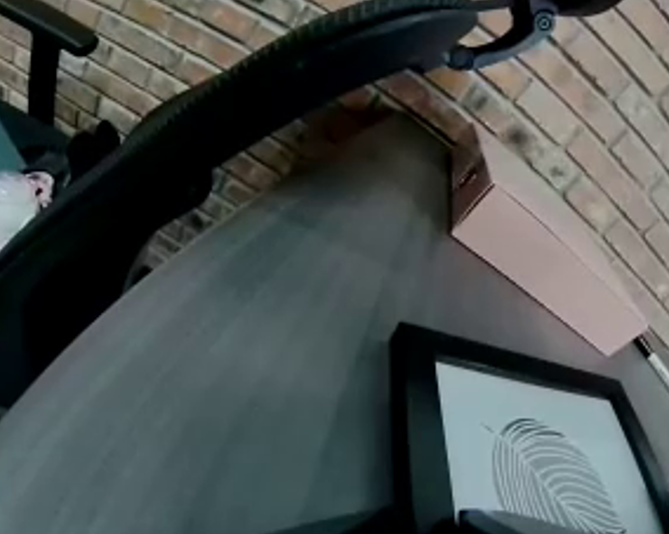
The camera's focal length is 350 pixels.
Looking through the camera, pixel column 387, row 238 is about 22.7 centimetres away.
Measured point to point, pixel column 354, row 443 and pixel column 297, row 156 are 63.6 centimetres apart.
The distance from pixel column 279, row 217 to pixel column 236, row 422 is 11.1 centimetres.
